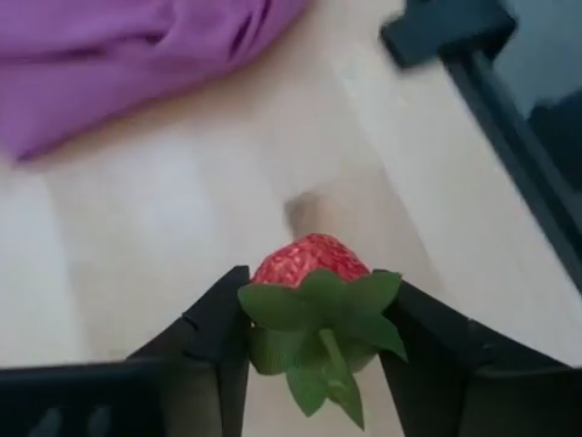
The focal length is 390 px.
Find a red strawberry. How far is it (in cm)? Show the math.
Position in the image: (318, 250)
Edges: (261, 265), (354, 254)
Size in the image = √((354 − 261)² + (265 − 254)²) = 94 px
Real size ≈ 2.4 cm
Distance from the camera = focal length × real size ÷ size in the image = 390 × 2.4 ÷ 94 = 10.0 cm
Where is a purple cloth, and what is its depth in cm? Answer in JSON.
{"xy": [40, 66], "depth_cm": 16.8}
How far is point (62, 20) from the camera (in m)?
0.169
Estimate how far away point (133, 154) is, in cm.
18.2
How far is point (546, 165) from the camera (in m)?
0.160
